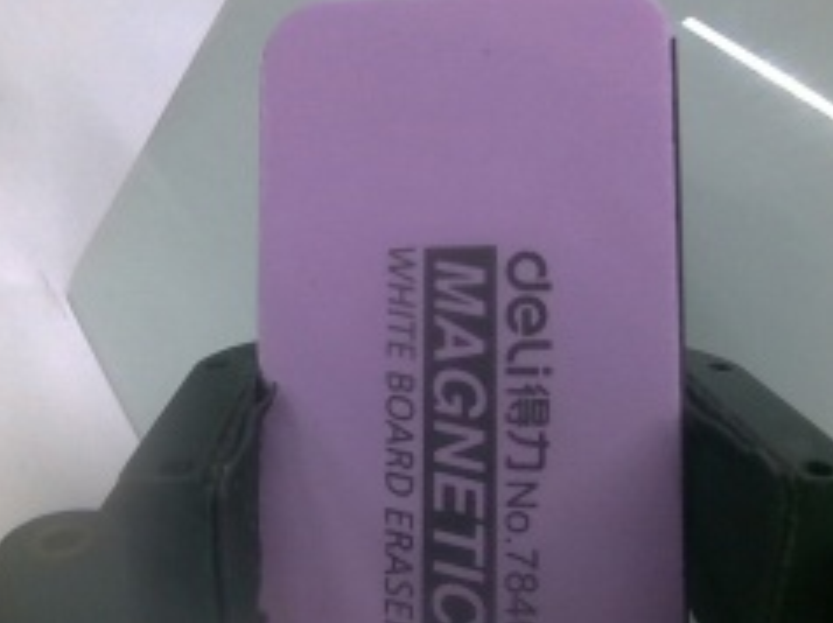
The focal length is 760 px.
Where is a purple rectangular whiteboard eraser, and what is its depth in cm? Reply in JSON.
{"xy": [470, 600], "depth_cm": 8.4}
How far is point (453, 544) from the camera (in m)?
0.09
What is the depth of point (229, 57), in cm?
20.2
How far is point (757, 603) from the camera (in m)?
0.07
